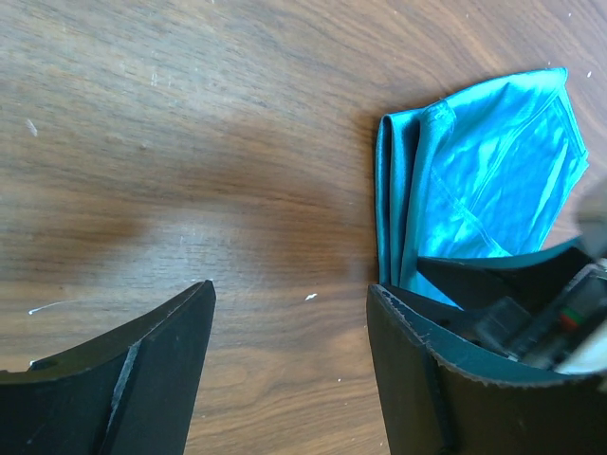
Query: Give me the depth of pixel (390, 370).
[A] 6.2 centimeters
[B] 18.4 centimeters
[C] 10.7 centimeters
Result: [C] 10.7 centimeters
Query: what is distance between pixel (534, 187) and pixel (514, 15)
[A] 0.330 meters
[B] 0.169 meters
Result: [B] 0.169 meters
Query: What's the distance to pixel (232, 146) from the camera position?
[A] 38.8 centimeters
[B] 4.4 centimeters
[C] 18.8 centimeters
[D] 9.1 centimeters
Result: [C] 18.8 centimeters
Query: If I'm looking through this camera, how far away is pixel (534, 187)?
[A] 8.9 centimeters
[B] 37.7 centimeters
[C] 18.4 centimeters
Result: [B] 37.7 centimeters
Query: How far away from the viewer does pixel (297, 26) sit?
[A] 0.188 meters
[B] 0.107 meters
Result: [A] 0.188 meters
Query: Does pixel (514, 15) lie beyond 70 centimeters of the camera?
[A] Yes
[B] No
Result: [B] No
